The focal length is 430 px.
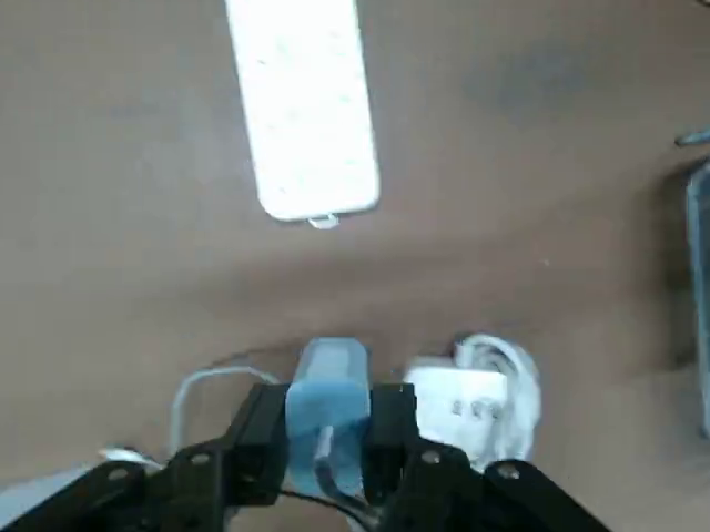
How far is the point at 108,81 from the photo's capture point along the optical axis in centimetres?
27.7

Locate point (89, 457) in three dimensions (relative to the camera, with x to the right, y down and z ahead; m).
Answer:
(-0.197, 0.137, 0.311)

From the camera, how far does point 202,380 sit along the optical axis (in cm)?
31.7

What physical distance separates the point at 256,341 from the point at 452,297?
155 mm

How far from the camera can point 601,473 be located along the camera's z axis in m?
0.392

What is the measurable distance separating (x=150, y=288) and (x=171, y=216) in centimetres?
5.3

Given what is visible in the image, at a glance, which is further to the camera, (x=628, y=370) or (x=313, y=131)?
(x=628, y=370)

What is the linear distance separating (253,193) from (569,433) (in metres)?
0.339

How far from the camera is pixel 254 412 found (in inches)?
4.81

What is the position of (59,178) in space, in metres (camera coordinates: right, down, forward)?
(-0.198, -0.061, 0.281)

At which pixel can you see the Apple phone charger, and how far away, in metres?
(326, 384), 0.126 metres

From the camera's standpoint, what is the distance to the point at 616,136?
0.344m

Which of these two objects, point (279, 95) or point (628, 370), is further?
point (628, 370)

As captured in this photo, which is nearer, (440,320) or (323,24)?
(323,24)

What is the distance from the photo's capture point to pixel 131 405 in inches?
12.24

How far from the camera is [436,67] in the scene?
1.023ft

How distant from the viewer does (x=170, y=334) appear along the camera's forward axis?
0.308 meters

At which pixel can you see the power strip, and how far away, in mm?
(301, 105), 283 mm

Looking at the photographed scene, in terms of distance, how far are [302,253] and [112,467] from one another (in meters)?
0.229
